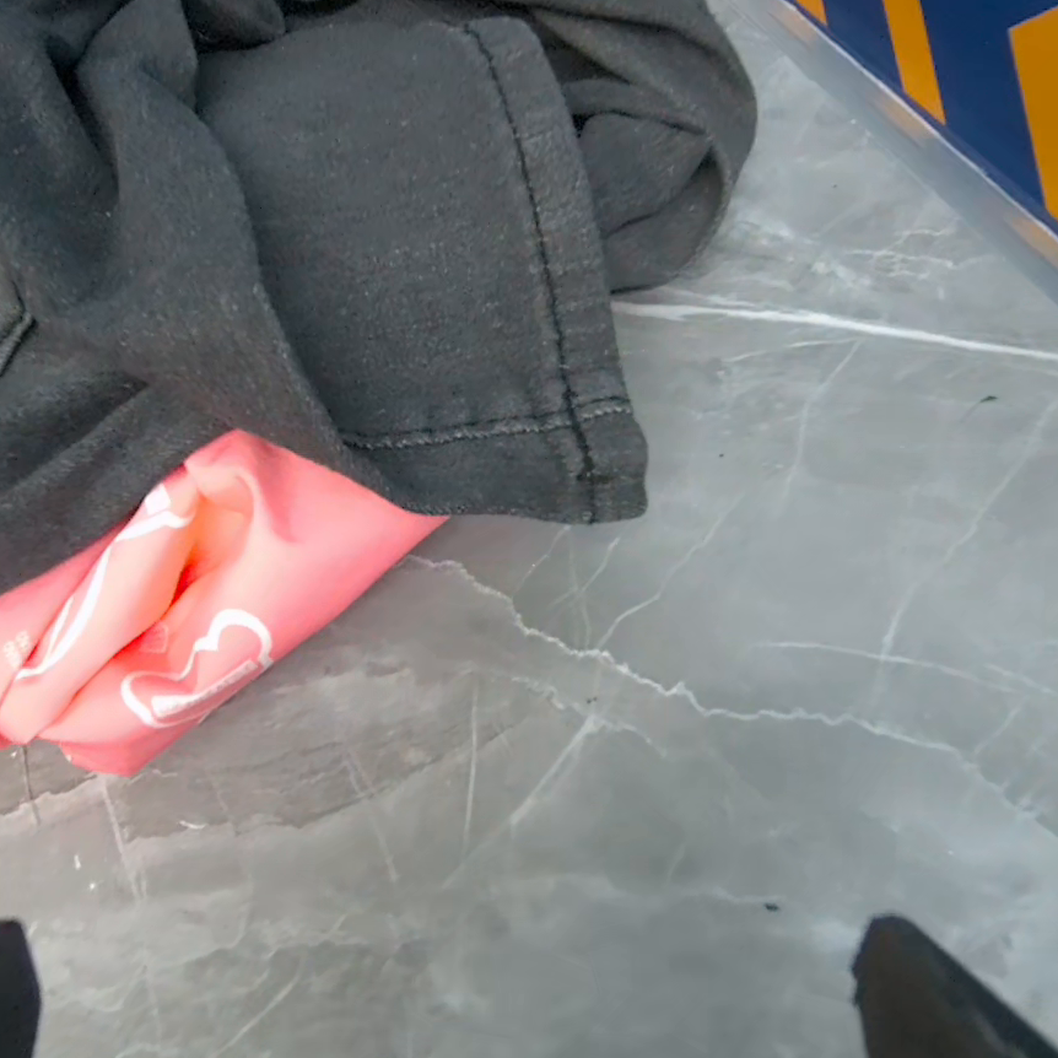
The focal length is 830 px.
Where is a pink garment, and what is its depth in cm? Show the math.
Location: (100, 657)
Endpoints: (53, 569), (141, 767)
Size in the image = sqrt((141 - 53)**2 + (767 - 569)**2) = 217 px
True size ~ 4.1 cm
Distance from the camera = focal length * true size / size in the image = 830 * 4.1 / 217 = 15.7 cm
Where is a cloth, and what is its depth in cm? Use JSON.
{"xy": [117, 135], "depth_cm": 18.3}
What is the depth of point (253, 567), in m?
0.16
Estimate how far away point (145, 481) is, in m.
0.17
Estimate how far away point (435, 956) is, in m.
0.17
